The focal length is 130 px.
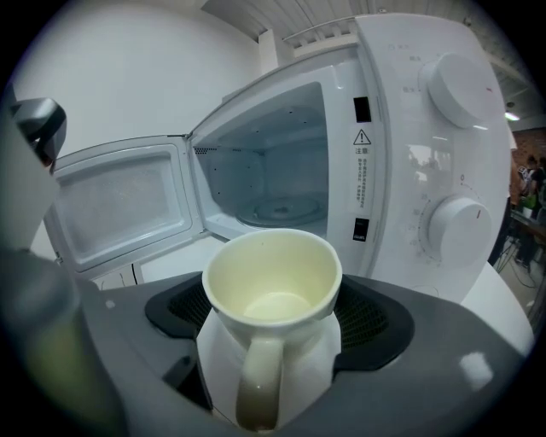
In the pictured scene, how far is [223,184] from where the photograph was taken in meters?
0.314

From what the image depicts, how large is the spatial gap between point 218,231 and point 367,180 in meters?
0.267

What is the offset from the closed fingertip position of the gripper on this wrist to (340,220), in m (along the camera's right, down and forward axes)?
(0.068, -0.048, 0.003)

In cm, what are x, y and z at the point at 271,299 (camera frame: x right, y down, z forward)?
(-0.2, 6.9, 9.5)

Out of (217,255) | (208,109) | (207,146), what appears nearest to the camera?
(217,255)

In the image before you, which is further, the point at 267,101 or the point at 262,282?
the point at 267,101

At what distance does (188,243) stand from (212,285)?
0.828 ft

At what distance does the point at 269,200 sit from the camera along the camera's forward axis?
1.310ft

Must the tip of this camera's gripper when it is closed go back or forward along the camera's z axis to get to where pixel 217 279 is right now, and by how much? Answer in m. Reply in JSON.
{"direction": "back", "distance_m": 0.034}

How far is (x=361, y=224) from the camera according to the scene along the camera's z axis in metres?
0.099

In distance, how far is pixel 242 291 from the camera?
8.9 centimetres

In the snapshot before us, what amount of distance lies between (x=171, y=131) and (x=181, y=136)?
59.6cm

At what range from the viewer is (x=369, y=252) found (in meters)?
0.099

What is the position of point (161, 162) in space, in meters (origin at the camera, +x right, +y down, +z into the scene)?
(-0.226, -0.106, 0.199)

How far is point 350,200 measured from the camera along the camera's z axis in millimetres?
101

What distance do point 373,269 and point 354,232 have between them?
0.037 meters

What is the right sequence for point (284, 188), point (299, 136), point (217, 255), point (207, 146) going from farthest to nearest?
point (284, 188), point (299, 136), point (207, 146), point (217, 255)

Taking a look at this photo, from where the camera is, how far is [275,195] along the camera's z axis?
0.446 m

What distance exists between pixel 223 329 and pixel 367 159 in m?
0.203

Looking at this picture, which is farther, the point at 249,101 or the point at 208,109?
the point at 208,109

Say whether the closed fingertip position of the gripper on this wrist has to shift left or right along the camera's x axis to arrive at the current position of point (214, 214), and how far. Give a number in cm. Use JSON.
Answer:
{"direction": "left", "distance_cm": 13.8}

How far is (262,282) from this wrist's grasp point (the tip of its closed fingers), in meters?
0.012

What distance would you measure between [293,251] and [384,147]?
0.319ft

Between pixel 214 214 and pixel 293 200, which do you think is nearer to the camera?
pixel 214 214

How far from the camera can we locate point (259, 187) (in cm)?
43.2

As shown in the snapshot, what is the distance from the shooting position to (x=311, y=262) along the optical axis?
82mm

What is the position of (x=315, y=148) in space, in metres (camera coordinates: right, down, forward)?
(0.117, -0.190, 0.336)
